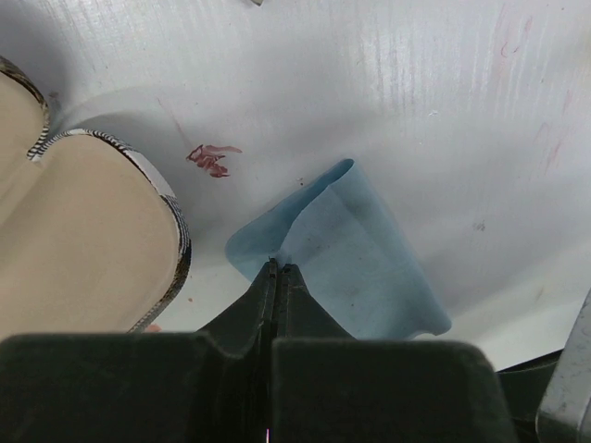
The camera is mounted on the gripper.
Query: How far does the camera sit from the spot at pixel column 527, row 273?
Result: 21.8 cm
Query: What's the depth to the spot at pixel column 134, row 89?
Result: 11.2 cm
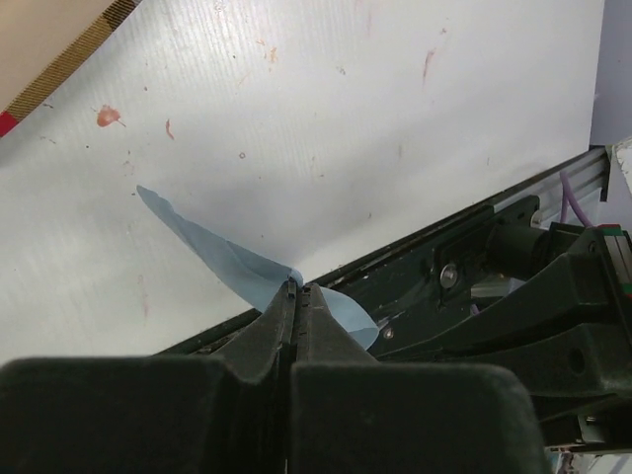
Query: How far does the camera sit from the spot at pixel column 206, row 184?
Result: 26.3 cm
Query: What's the depth to the spot at pixel column 279, row 141?
Result: 28.6 cm
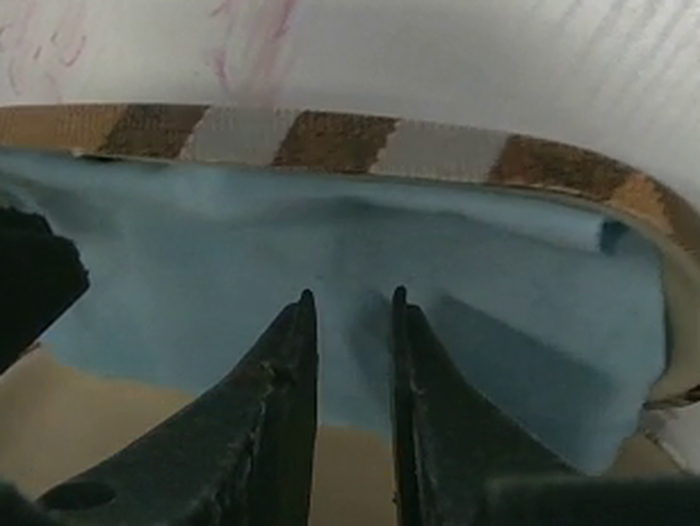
Query: How far does the camera sit from the spot at pixel column 598, row 367?
Result: 14.2 cm
Query: What's the depth to the spot at pixel column 454, row 483?
Result: 7.7 cm
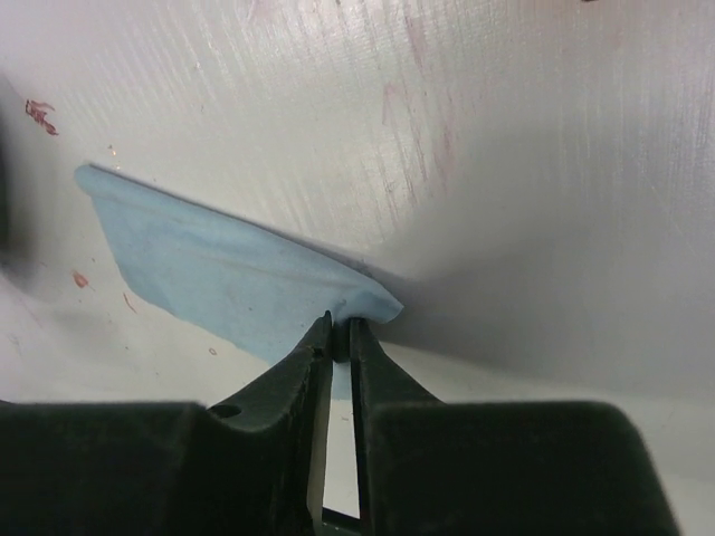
Query: How far does the camera sit from the spot at pixel column 78, row 218?
Result: 19.3 cm
Query: What's the depth to the spot at pixel column 324, row 193?
Result: 12.6 cm
